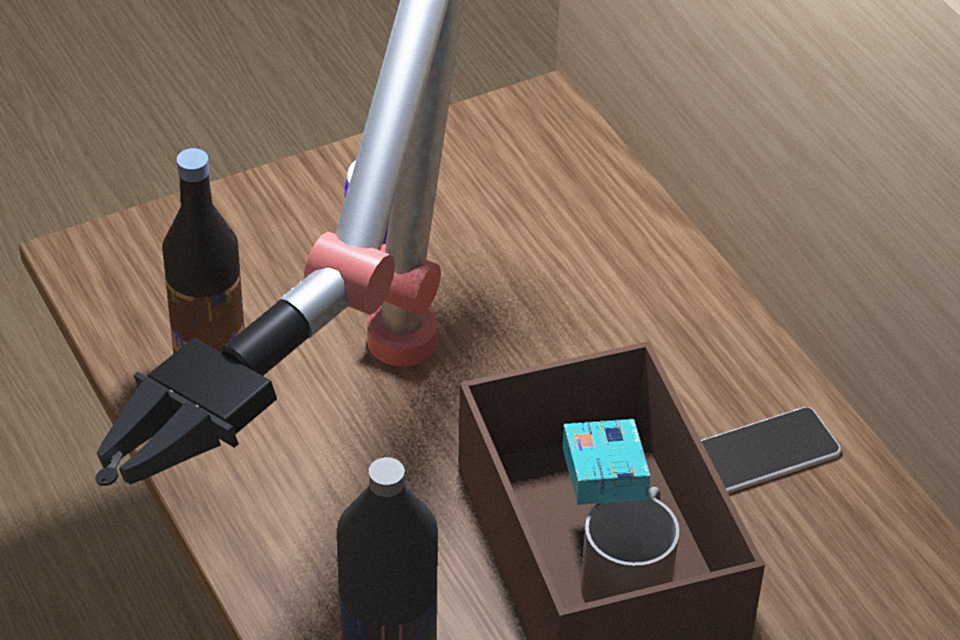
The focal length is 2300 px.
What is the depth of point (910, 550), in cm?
228.4
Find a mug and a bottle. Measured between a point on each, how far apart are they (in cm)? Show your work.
Mug: pixel (630, 543), depth ~ 225.5 cm
Bottle: pixel (387, 561), depth ~ 195.4 cm
Gap in the image plane ~ 22.7 cm
Depth gap = 225.5 - 195.4 = 30.1 cm
Distance = sqrt(gap in the image plane**2 + depth gap**2) = sqrt(22.7**2 + 30.1**2) = 37.7 cm
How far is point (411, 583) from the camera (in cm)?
197.9
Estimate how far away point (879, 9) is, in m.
2.124
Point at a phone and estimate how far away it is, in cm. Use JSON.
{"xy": [771, 448], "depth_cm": 236.5}
